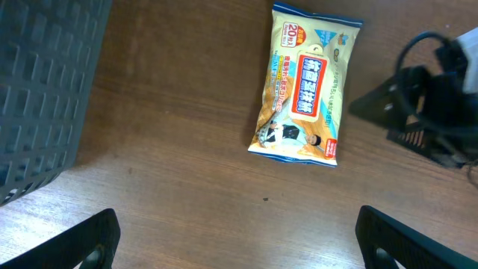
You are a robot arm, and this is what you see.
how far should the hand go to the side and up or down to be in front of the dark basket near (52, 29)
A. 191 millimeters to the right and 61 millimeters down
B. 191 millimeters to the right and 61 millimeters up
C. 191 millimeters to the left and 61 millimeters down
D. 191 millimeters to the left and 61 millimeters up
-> D
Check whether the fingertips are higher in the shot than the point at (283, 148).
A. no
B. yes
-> A
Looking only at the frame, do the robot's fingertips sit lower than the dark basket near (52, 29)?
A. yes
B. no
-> A
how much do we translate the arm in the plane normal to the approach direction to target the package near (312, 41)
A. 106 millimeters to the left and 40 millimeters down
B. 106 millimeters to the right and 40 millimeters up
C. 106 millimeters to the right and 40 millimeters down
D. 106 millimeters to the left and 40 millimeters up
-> B
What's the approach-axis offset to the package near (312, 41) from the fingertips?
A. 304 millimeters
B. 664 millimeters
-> A
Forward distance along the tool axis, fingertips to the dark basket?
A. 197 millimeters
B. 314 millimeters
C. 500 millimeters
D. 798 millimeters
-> A
